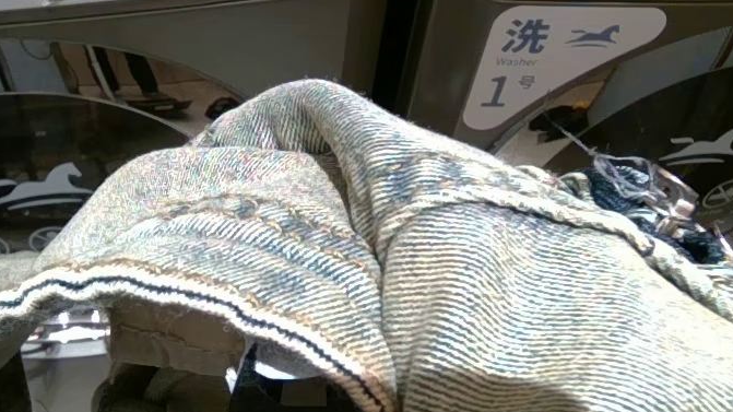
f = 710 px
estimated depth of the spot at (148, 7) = 512 mm.
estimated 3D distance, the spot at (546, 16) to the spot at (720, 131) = 302 mm.
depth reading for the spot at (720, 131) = 771 mm.
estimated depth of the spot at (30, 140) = 613 mm.
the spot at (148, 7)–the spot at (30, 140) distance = 194 mm.
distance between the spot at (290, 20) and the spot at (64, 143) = 243 mm.
